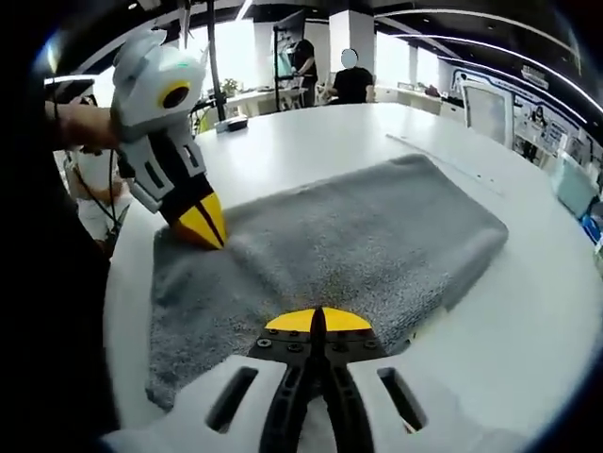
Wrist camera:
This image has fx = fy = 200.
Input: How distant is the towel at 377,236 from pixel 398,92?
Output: 3155 millimeters
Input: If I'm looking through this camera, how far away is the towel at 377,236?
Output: 163 millimeters
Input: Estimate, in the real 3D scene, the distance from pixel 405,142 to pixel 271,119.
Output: 430 millimeters
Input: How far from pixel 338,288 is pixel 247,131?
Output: 506 millimeters
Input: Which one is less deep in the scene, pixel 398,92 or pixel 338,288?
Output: pixel 338,288
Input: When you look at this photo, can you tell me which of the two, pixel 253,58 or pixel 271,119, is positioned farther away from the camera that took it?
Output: pixel 253,58
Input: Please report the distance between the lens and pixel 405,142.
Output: 383 millimeters
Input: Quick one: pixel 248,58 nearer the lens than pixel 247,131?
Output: no
